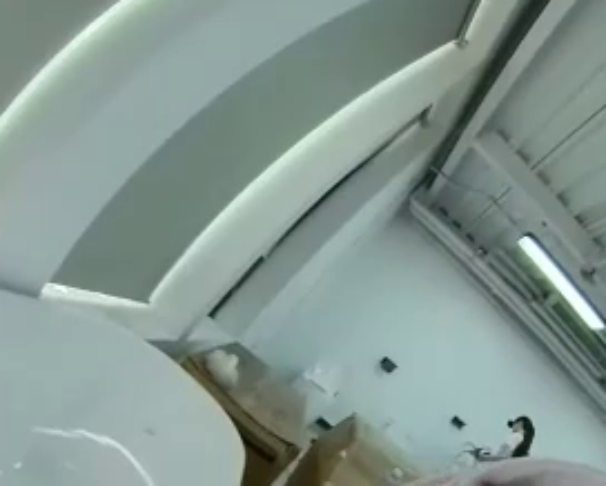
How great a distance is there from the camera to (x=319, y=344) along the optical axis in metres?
3.528

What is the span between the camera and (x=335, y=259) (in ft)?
10.004

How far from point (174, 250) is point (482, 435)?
358.8 centimetres

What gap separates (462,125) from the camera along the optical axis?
100.27 inches

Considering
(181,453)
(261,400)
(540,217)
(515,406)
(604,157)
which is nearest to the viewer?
(181,453)

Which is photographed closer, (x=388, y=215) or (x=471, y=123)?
(x=471, y=123)

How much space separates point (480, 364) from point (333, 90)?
127.32 inches

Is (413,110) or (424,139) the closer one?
(413,110)

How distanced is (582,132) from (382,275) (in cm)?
243.9

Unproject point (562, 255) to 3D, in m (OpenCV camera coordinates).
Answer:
(2.196, -0.018, 2.371)

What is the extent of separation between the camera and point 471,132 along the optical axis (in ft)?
7.805

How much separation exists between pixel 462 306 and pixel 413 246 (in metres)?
0.900

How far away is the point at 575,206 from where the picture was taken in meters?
2.082

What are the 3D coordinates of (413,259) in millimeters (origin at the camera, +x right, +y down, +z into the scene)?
(1207, 157, 3693)

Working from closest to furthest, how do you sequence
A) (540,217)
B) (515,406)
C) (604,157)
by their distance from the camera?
(604,157), (540,217), (515,406)

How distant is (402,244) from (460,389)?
1804mm

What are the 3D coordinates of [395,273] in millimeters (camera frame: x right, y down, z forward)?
(995, 311, 3667)

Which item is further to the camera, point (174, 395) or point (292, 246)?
point (292, 246)

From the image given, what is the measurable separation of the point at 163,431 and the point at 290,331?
2.747 m

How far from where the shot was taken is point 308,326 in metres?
3.587

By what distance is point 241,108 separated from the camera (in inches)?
45.85

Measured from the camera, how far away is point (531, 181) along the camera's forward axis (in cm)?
225.7

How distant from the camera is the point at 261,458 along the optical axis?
0.947 meters
